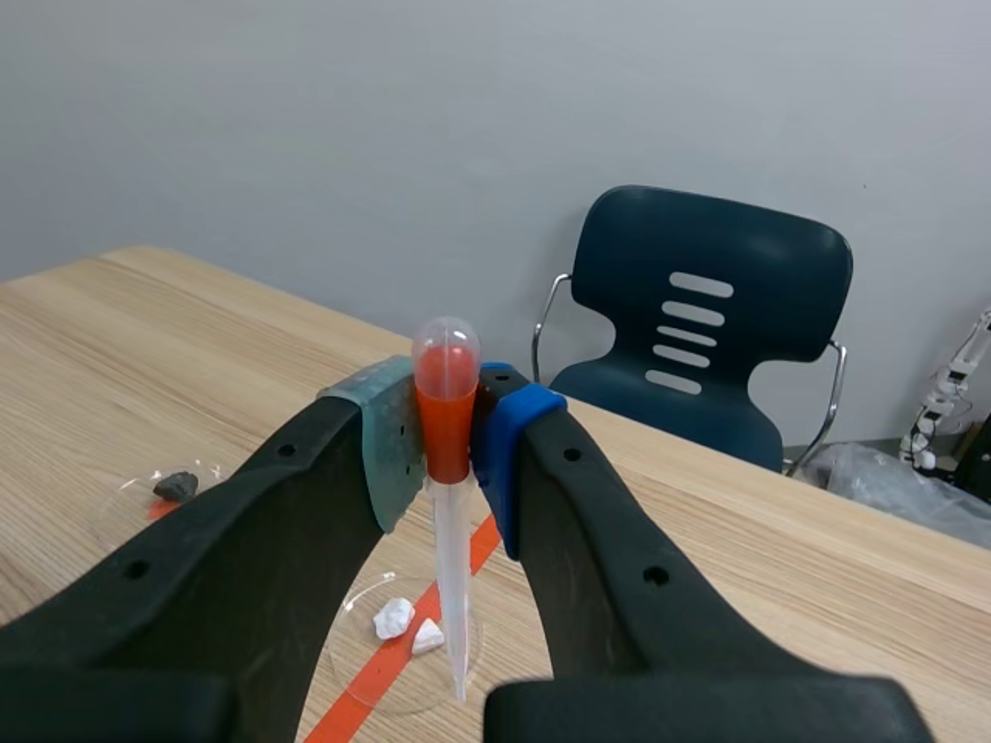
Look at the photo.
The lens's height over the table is 0.349 meters.
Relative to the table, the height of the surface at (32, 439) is 0.000 meters.
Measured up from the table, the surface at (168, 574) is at 0.296 meters.
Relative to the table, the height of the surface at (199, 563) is 0.296 meters.
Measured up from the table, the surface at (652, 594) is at 0.298 meters.
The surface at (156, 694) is 0.303 meters above the table.
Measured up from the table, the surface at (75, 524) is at 0.000 meters.
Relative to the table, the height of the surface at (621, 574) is 0.298 meters.
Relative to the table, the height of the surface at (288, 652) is 0.273 meters.
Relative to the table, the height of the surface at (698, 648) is 0.300 meters.
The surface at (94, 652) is 0.297 meters above the table.
